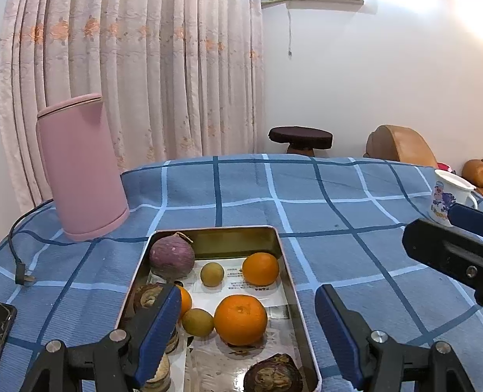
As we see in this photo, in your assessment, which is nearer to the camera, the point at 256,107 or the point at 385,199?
the point at 385,199

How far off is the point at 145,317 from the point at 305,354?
5.09 inches

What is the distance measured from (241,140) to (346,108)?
3.923 ft

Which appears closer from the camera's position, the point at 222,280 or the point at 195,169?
the point at 222,280

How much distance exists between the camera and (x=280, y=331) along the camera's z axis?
0.192 m

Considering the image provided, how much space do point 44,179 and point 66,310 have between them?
2.565ft

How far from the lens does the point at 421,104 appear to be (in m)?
1.884

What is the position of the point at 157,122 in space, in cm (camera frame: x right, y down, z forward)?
(-48.4, -43.6, 128.4)

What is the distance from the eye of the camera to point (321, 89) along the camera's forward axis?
2333mm

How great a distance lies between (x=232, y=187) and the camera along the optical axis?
0.456 metres

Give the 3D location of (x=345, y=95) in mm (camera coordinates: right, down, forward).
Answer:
(1102, -1119, 2246)

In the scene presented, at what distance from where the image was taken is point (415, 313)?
19.0 centimetres

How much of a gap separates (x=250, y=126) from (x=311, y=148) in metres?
0.649

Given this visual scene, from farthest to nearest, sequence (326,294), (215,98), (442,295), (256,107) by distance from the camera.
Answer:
(256,107) → (215,98) → (442,295) → (326,294)

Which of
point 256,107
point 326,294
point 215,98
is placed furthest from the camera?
point 256,107

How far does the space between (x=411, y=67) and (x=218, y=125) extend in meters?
2.125

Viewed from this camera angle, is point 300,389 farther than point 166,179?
No

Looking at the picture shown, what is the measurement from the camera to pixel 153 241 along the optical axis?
0.870ft

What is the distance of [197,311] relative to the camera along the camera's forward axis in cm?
19.1

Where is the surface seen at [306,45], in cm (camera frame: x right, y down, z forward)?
(68.5, -168.0, 216.8)

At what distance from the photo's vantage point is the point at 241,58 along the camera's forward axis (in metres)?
2.000

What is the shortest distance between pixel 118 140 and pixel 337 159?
1003 millimetres

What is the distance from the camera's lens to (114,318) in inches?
7.81
